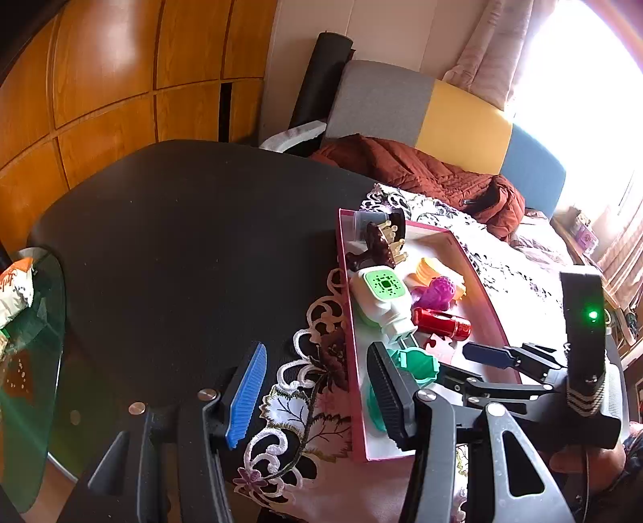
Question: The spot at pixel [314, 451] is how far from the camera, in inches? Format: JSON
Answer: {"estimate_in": 6.1}

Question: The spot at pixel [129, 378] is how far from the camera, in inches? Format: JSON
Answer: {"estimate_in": 6.4}

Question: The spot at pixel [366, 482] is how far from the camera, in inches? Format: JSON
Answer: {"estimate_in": 5.5}

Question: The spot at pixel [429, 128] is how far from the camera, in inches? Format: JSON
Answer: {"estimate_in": 30.4}

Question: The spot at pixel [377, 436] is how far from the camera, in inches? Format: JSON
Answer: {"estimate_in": 6.6}

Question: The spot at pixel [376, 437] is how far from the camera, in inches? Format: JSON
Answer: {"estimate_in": 6.5}

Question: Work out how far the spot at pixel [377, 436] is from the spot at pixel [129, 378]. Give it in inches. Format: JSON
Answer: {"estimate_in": 8.7}

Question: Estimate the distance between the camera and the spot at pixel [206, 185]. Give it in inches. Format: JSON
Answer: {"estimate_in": 15.3}

